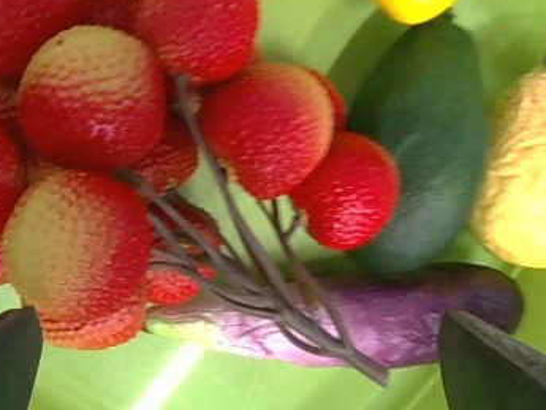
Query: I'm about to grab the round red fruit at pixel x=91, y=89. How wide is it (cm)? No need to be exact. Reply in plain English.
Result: To grasp the round red fruit at pixel x=91, y=89, the gripper must open about 4 cm.
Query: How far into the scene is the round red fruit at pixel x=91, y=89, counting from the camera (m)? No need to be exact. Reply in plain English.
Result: The estimated depth of the round red fruit at pixel x=91, y=89 from the camera is 0.16 m.
